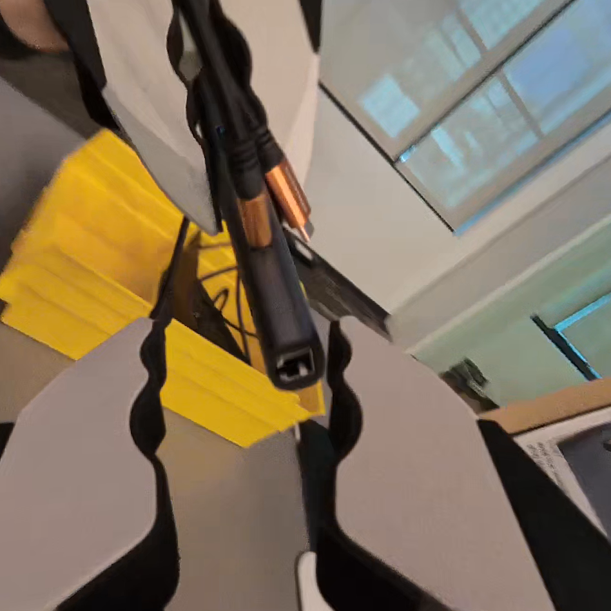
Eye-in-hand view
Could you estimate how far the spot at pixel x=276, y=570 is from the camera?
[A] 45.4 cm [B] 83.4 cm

A

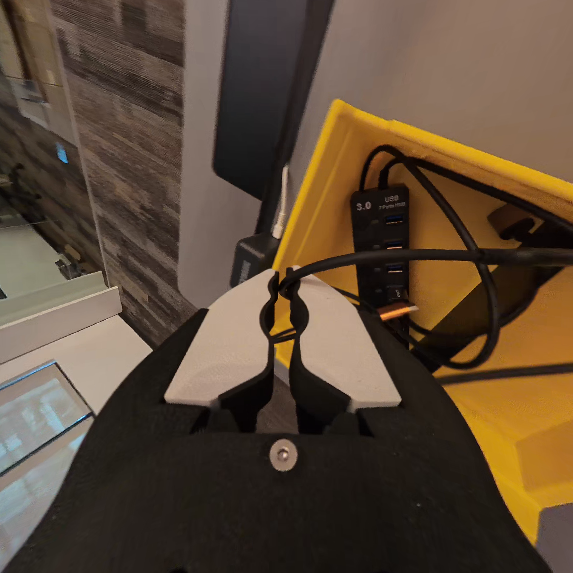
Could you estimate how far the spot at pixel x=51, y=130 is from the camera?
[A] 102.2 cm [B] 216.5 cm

B

